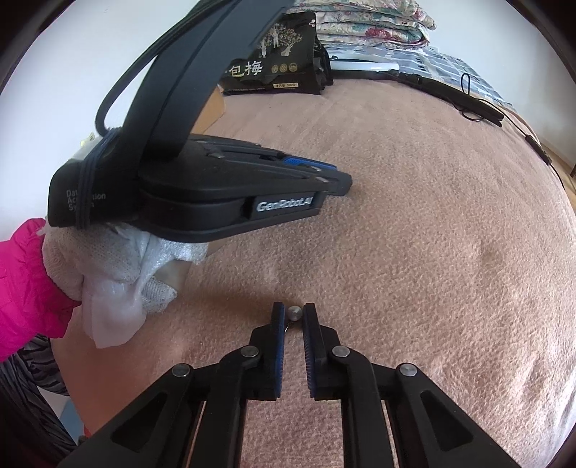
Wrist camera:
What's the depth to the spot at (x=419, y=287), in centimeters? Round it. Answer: about 12 centimeters
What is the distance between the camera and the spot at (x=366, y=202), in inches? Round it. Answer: about 6 inches
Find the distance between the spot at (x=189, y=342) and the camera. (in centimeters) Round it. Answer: about 13 centimeters
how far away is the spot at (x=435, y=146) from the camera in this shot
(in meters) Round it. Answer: about 0.18 meters
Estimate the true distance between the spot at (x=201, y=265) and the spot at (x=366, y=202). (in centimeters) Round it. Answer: about 13 centimeters
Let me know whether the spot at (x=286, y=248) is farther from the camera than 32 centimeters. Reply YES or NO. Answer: NO
